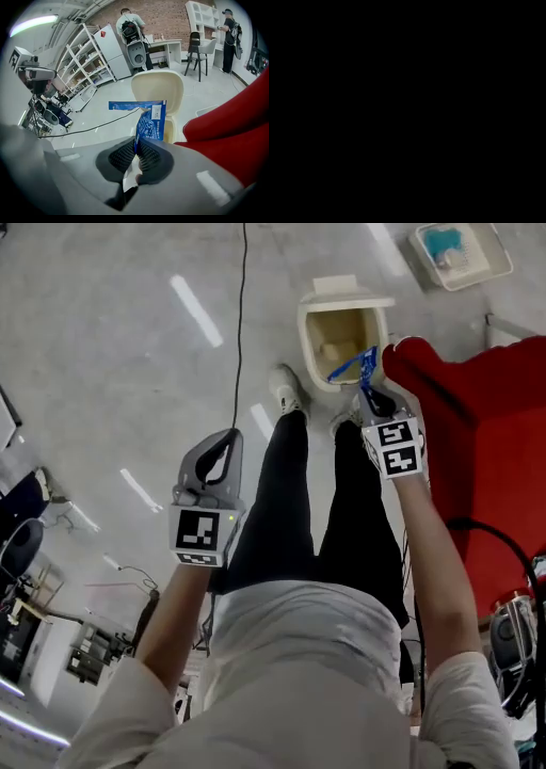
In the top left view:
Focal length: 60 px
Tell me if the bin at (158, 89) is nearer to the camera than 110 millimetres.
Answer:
no
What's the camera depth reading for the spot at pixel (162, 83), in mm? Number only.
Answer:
178
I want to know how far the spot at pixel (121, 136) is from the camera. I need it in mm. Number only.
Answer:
774
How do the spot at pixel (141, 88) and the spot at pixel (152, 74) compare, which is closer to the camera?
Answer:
spot at pixel (152, 74)
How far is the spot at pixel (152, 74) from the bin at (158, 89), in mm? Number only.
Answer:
56
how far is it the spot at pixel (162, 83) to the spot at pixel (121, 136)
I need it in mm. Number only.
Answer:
808
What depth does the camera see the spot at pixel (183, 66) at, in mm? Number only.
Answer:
1367
